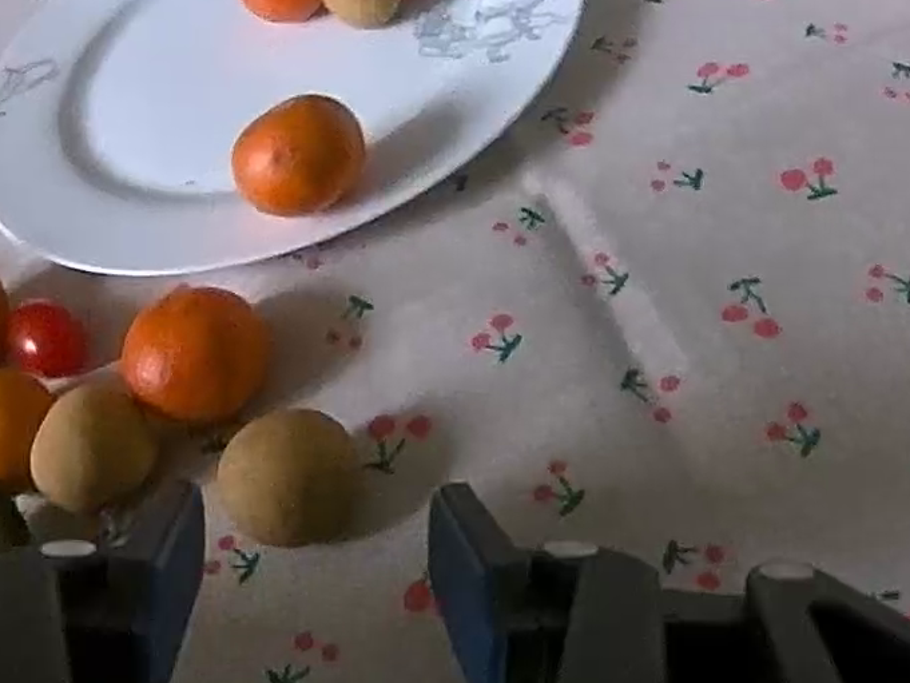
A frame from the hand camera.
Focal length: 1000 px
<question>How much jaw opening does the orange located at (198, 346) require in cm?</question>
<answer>3.2 centimeters</answer>
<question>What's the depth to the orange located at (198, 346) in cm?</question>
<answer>21.5 centimeters</answer>
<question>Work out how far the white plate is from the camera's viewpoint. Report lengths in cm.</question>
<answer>32.0 centimeters</answer>
